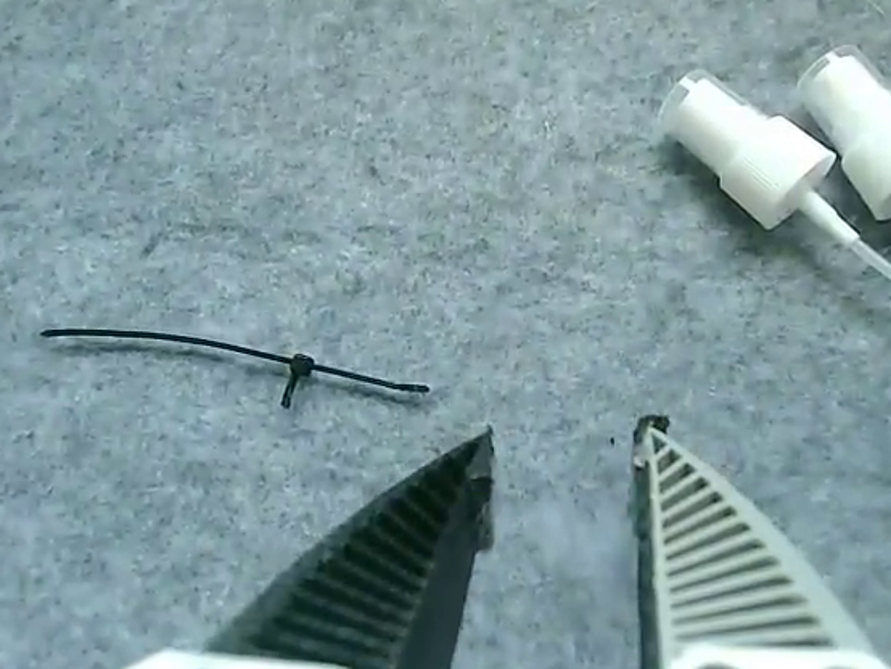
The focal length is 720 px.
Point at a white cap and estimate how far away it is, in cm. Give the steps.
Pixel: (766, 161)
Endpoints: (676, 86), (805, 195)
Size in pixels = sqrt((805 - 676)**2 + (195 - 86)**2) = 169 px
True size ~ 4.3 cm
Distance = focal length * true size / size in pixels = 720 * 4.3 / 169 = 18.3 cm
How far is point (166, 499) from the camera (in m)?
0.187
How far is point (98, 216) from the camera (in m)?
0.214
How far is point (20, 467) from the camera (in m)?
0.194
